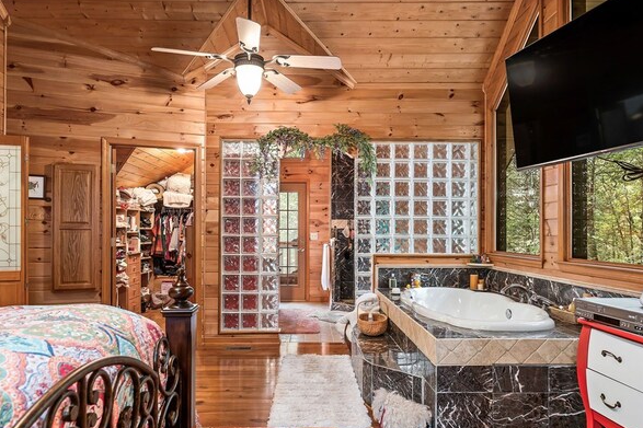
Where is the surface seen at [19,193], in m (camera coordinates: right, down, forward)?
(-2.69, -0.18, 3.27)

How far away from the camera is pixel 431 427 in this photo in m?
2.23

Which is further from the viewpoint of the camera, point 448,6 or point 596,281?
point 448,6

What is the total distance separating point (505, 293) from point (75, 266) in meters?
4.20

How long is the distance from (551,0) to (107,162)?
14.2ft

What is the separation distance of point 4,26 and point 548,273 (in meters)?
5.38

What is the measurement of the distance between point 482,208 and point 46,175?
455 centimetres

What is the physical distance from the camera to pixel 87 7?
3.49m

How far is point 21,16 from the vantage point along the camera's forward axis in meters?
3.57

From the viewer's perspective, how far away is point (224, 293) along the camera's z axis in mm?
4078

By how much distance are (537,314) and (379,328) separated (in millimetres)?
1166

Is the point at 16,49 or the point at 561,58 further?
the point at 16,49

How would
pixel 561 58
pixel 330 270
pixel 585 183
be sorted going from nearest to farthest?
pixel 561 58
pixel 585 183
pixel 330 270

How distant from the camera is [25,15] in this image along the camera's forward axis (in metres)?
3.56

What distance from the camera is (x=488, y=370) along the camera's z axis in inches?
86.4

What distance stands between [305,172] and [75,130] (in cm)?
352

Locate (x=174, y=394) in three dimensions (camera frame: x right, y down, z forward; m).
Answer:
(-0.59, 0.73, 1.49)

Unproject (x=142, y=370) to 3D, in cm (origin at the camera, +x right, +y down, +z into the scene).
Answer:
(-59, 51, 120)

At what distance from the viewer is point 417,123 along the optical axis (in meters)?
4.16

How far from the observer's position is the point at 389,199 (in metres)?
4.20

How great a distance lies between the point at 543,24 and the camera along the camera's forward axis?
3.24 meters

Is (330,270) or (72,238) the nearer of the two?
(72,238)

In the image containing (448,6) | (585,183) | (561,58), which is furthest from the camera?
(448,6)
